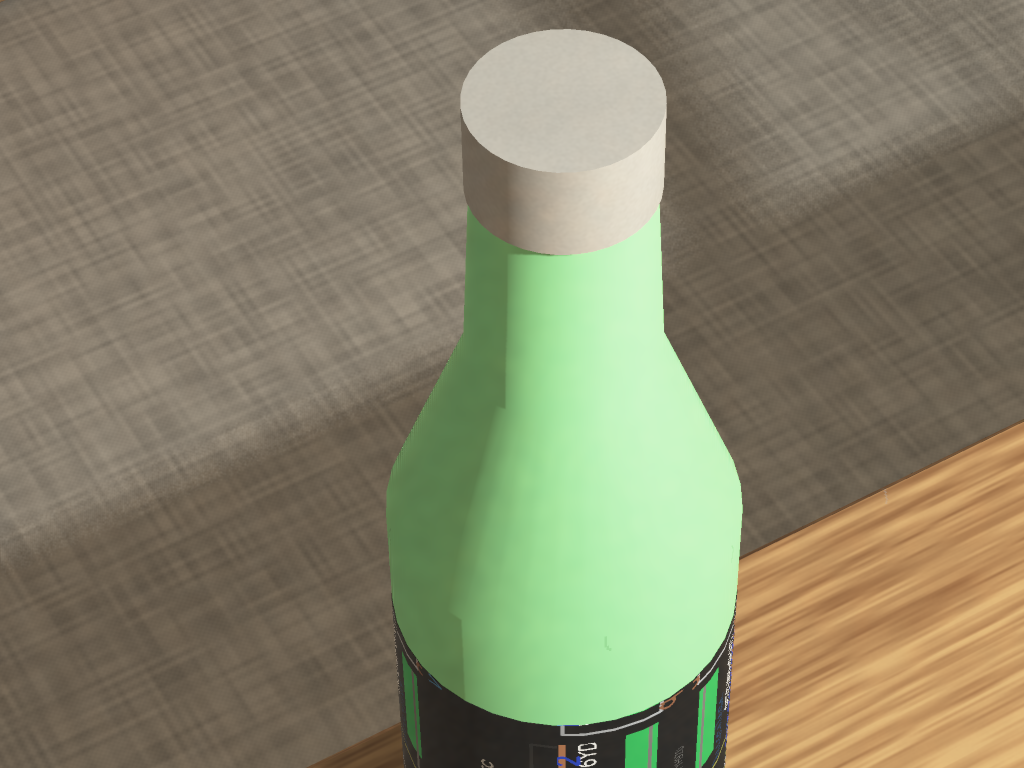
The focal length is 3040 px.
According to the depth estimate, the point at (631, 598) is 490 mm from the camera.
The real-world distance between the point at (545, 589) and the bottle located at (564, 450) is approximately 26 mm.
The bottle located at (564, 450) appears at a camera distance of 474 mm.
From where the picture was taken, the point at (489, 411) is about 476 mm away.
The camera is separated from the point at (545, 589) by 487 mm.
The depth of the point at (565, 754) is 516 mm.
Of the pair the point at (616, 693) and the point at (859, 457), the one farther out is the point at (859, 457).
